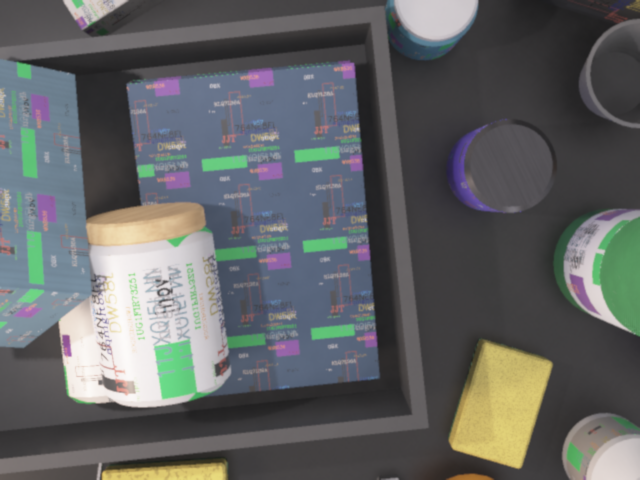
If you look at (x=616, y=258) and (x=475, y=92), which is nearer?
(x=616, y=258)

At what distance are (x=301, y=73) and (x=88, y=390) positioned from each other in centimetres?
28.6

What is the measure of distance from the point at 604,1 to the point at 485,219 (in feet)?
0.635

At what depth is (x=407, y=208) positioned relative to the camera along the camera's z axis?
0.940 metres

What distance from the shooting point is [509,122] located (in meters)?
0.817

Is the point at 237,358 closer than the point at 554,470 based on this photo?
Yes

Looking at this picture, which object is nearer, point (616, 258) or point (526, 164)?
point (616, 258)

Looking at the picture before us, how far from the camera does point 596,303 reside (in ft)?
2.687

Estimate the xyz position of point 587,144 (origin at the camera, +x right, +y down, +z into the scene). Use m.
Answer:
(0.216, -0.077, 0.938)

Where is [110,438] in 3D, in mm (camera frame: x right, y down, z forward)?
(-155, 147, 860)

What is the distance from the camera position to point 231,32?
0.816 meters

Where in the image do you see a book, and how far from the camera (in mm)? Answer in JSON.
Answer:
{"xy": [271, 212], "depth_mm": 846}

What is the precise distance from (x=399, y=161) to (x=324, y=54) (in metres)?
0.156

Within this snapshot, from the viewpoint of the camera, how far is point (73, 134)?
0.801 metres

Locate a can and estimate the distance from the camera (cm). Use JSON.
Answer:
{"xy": [502, 167], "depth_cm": 81.7}

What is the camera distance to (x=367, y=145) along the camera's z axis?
0.935 metres

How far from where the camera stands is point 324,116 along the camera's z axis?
83.4cm

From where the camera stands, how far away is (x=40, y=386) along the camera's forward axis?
942 mm

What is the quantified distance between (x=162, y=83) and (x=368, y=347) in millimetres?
247
